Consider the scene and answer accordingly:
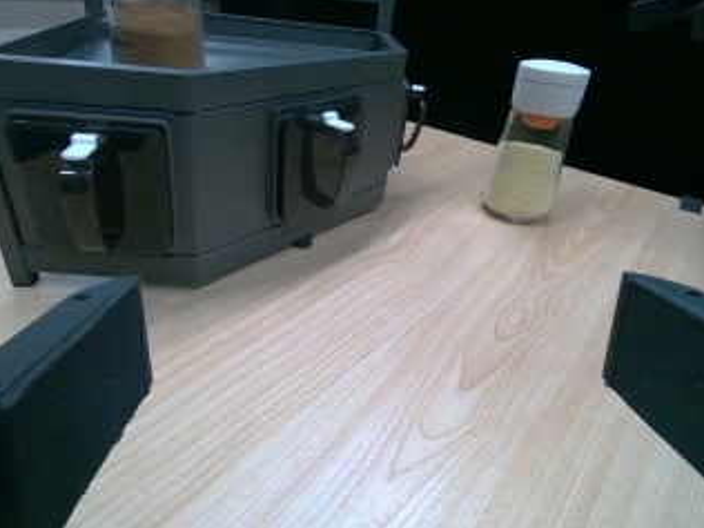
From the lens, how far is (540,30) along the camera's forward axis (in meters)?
1.04

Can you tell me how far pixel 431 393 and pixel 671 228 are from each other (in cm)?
41.9

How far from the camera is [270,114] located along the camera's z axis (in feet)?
1.08

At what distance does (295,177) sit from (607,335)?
0.833ft

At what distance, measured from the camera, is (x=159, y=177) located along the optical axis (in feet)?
0.95

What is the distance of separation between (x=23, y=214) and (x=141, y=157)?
0.301ft

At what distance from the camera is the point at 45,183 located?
0.915 feet

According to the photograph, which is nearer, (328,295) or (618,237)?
(328,295)

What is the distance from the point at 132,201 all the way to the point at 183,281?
0.07 metres

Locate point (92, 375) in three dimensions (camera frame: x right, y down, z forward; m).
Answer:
(-0.041, 0.017, 0.073)

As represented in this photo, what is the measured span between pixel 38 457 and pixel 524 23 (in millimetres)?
1217

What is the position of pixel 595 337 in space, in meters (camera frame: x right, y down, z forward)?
(0.172, 0.052, 0.351)

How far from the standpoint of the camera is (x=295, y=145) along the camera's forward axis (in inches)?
13.83

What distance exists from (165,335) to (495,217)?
1.167 feet

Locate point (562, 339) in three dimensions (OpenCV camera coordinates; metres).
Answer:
(0.146, 0.053, 0.344)

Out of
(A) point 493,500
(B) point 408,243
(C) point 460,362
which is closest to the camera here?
(A) point 493,500

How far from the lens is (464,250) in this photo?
43.9 centimetres

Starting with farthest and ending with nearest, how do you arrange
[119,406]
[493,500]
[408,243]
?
[408,243], [493,500], [119,406]

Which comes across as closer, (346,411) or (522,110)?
(346,411)

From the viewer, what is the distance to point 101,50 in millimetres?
381

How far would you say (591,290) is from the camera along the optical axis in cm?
40.9

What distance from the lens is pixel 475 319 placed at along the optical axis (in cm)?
35.2

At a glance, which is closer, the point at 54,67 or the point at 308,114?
the point at 54,67
